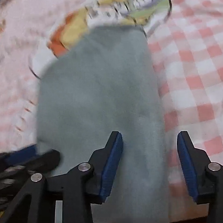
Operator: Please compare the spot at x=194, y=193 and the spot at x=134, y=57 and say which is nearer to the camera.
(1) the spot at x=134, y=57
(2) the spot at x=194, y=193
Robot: (2) the spot at x=194, y=193
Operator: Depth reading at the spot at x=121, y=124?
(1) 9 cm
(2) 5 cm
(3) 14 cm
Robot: (3) 14 cm
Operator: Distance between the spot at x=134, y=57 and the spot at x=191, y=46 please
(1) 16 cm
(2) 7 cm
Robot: (2) 7 cm
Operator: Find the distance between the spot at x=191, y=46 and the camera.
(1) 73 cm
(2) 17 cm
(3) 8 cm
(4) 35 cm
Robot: (2) 17 cm
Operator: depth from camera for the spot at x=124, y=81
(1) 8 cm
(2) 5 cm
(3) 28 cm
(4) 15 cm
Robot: (4) 15 cm
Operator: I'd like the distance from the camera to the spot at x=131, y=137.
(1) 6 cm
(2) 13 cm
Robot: (2) 13 cm
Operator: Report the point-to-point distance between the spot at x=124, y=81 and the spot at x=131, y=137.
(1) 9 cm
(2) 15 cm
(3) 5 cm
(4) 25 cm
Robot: (3) 5 cm
